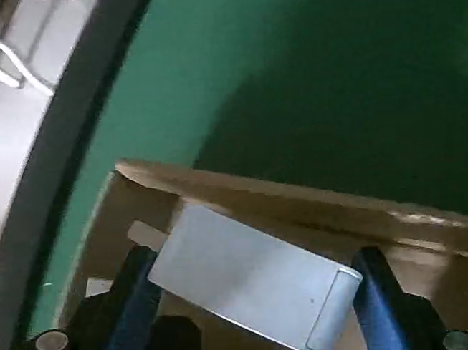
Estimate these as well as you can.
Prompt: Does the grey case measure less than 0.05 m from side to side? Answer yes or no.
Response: yes

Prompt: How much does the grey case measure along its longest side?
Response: 0.05 m

